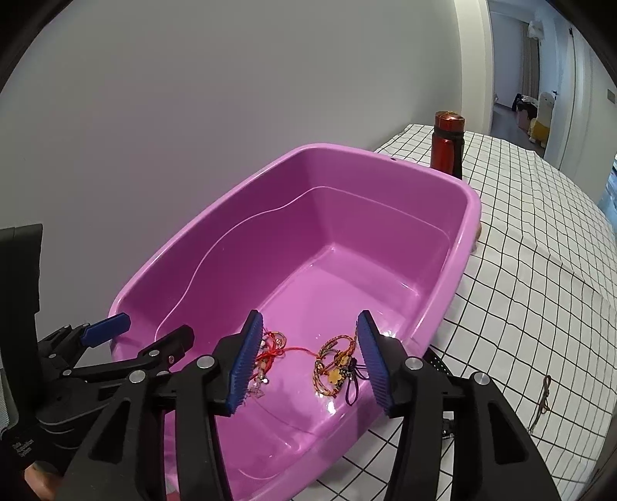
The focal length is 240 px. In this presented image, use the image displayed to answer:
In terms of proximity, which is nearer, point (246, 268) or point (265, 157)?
point (246, 268)

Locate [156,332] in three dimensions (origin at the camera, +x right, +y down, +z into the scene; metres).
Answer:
(-0.187, 0.085, 0.236)

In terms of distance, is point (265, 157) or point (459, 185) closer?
point (459, 185)

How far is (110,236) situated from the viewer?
253 millimetres

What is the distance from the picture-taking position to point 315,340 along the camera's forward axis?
0.32 m

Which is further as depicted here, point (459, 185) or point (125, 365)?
point (459, 185)

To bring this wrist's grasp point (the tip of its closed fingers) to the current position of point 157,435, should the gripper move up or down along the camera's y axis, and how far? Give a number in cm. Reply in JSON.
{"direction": "down", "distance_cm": 2.3}

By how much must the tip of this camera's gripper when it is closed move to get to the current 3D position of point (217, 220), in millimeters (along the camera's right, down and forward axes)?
(-109, -86, 133)

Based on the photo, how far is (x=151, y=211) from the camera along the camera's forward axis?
29.2 cm

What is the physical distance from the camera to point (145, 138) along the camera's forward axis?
0.23 meters

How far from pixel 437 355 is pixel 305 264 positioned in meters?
0.25

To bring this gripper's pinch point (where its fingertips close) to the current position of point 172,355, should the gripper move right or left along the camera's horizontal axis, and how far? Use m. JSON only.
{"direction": "left", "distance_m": 0.086}

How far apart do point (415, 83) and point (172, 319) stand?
41.37 inches

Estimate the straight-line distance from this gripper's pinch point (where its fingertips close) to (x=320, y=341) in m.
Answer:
0.20

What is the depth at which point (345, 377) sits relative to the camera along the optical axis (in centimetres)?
27.5

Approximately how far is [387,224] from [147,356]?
300 millimetres

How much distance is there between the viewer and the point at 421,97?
736 mm

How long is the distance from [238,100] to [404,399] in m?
0.42

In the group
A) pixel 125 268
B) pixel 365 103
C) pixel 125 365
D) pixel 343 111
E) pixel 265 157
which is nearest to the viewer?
pixel 125 365

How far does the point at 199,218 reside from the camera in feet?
0.81

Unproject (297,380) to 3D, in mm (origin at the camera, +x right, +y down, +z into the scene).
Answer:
(-15, 157, 290)

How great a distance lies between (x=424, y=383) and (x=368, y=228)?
29.1 cm

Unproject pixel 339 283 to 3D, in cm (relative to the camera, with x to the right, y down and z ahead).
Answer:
(4.7, 3.3, 37.3)

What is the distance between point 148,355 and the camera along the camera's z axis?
0.10 m

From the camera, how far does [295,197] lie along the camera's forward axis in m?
0.33

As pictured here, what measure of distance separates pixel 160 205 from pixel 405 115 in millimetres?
838

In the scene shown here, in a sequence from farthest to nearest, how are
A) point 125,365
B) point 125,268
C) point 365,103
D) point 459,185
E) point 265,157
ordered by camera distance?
1. point 365,103
2. point 265,157
3. point 125,268
4. point 459,185
5. point 125,365
